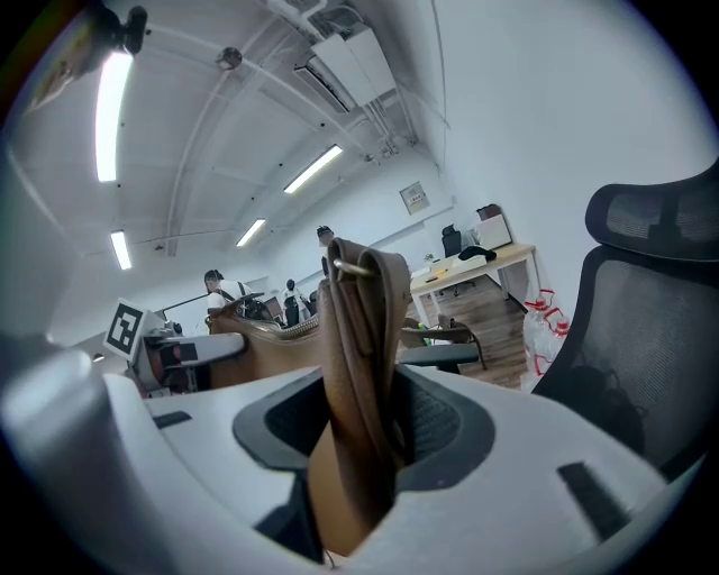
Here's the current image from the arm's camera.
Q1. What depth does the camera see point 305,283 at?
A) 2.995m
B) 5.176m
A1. B)

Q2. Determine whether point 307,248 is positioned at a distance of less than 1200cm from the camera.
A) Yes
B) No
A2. A)

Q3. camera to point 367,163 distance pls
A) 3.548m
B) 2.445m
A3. A)

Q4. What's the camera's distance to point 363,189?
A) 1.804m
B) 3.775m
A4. B)

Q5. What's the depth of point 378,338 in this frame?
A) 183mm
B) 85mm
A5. B)

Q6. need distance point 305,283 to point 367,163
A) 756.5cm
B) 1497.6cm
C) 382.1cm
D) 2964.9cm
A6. C)

